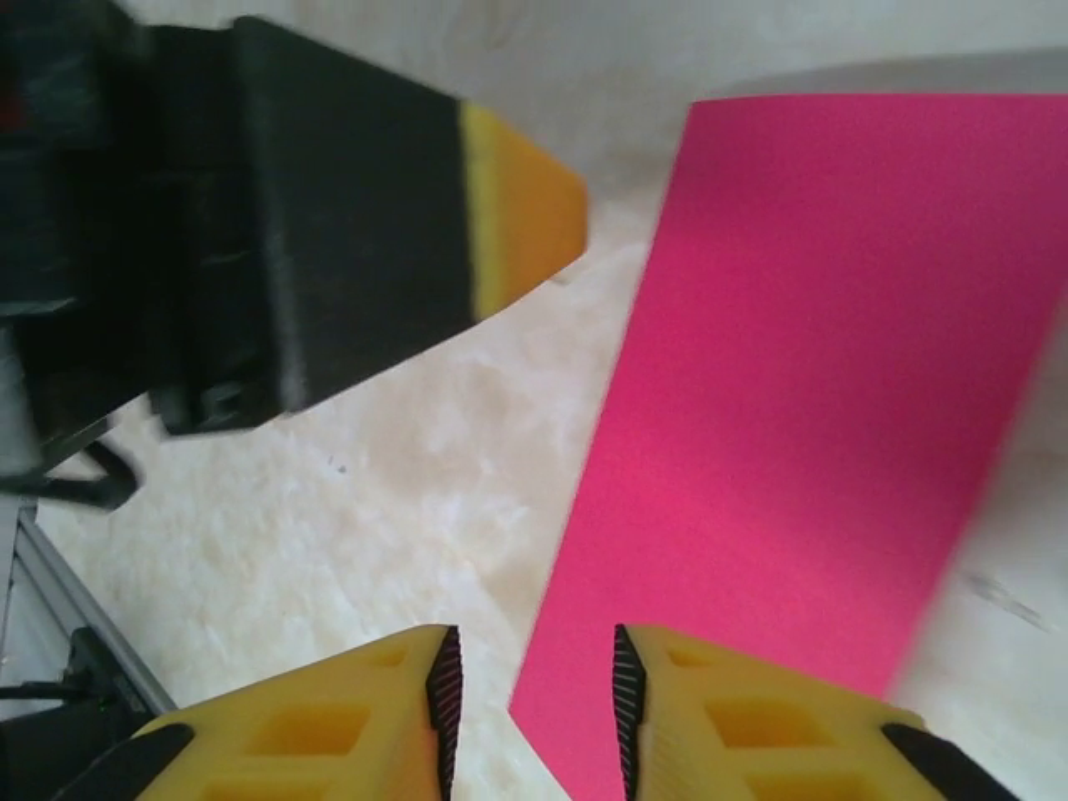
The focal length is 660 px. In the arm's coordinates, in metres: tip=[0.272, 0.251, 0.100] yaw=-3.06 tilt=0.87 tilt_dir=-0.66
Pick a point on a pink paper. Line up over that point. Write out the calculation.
Pink paper: pixel (855, 282)
Spot straight below the gripper: (776, 577)
Offset right in the image ~ 0.022 m
Offset up in the image ~ 0.069 m
Image right, in the arm's axes = (cos(yaw), sin(yaw)) = (cos(-3.06), sin(-3.06)) = (-0.997, -0.082)
Image up, in the arm's axes = (-sin(yaw), cos(yaw)) = (0.082, -0.997)
Move = offset right * image right + offset up * image up = 0.022 * (-0.997, -0.082) + 0.069 * (0.082, -0.997) = (-0.016, -0.071) m
Goal = tip + move = (0.272, 0.251) + (-0.016, -0.071) = (0.256, 0.180) m
Distance to move = sqrt((-0.016)**2 + (-0.071)**2) = 0.073 m
Already lined up (within 0.02 m)? 0.073 >= 0.02, so no
